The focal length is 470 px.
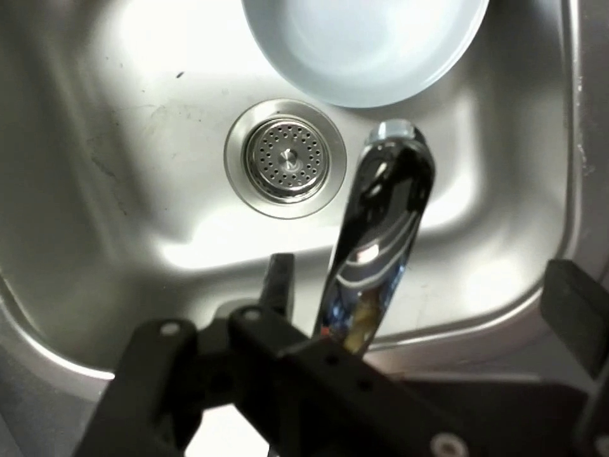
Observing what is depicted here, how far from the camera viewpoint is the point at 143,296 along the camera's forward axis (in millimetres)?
462

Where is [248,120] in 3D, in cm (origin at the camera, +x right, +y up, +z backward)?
(-5.2, 10.1, -43.7)

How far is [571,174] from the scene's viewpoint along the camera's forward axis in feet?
0.888

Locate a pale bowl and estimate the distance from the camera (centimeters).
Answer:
[365, 51], 39.6 centimeters

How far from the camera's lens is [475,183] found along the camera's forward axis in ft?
1.354

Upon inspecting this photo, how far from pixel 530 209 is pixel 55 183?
0.404 meters

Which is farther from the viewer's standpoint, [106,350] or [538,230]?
[106,350]

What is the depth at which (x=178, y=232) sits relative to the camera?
0.483 meters

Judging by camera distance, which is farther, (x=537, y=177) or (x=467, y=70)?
(x=467, y=70)

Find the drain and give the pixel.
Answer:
[286, 159]

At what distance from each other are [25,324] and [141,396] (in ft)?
1.108

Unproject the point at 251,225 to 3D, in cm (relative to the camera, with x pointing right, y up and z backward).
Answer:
(-5.3, 0.4, -47.3)

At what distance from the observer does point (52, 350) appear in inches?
14.56

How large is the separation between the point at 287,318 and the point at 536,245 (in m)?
0.267

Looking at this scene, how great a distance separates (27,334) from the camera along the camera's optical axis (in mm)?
366

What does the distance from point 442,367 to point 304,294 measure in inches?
5.63

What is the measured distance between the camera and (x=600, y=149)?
260mm

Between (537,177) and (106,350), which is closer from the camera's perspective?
(537,177)

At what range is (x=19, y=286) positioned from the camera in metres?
0.370

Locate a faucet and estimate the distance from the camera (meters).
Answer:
[375, 235], 0.158 meters
